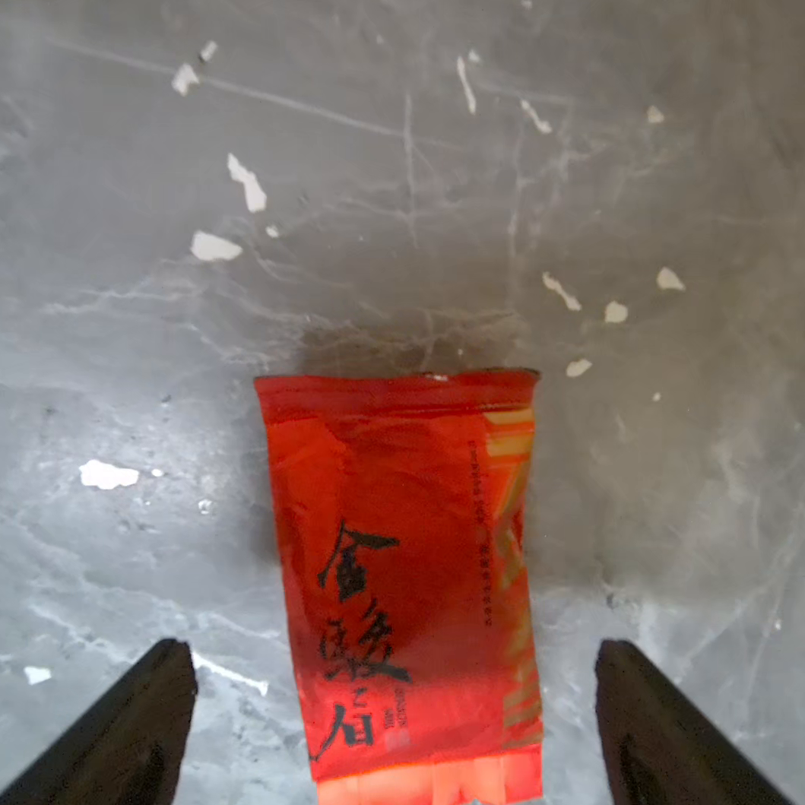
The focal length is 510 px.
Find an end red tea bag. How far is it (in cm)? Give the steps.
Pixel: (397, 460)
Edge pixels: (286, 604), (528, 596)
Apparent span = √((528 − 286)² + (604 − 596)²) = 242 px
Actual span ≈ 5.1 cm
Depth = focal length × actual span / apparent span = 510 × 5.1 / 242 = 10.7 cm
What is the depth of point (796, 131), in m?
0.106
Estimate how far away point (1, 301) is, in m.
0.107
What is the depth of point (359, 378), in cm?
10.4
